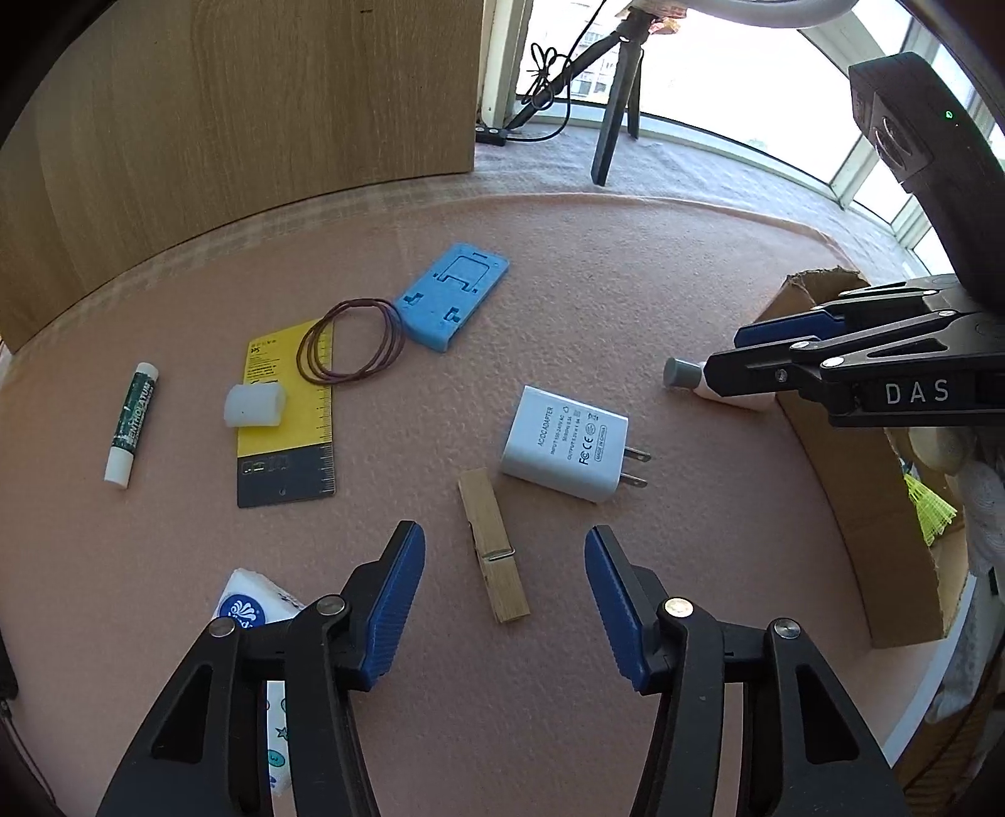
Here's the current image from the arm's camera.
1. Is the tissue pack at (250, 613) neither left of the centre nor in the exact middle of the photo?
no
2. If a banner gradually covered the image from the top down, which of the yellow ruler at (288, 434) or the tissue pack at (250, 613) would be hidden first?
the yellow ruler
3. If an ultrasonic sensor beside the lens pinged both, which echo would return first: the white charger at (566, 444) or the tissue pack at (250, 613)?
the tissue pack
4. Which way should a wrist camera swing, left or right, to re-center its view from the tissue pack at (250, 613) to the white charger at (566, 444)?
right
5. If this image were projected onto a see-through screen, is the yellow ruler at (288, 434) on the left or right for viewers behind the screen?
right
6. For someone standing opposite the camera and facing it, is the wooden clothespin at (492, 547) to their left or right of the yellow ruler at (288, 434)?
left
